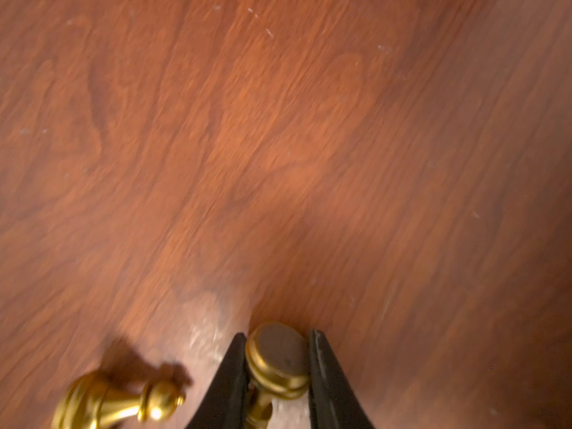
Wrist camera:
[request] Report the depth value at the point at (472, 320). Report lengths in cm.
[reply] about 10.1 cm
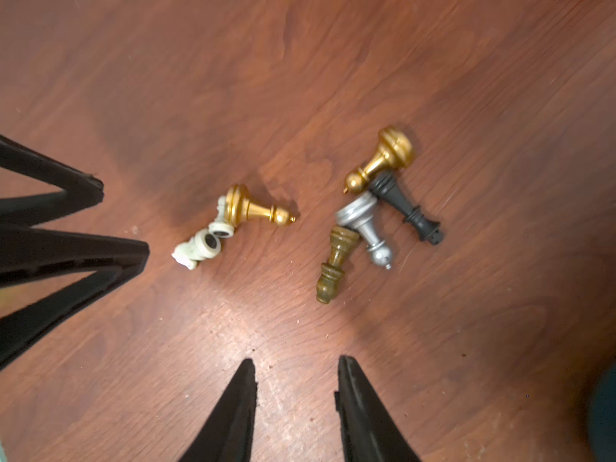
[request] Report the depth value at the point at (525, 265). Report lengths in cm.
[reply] about 14.5 cm
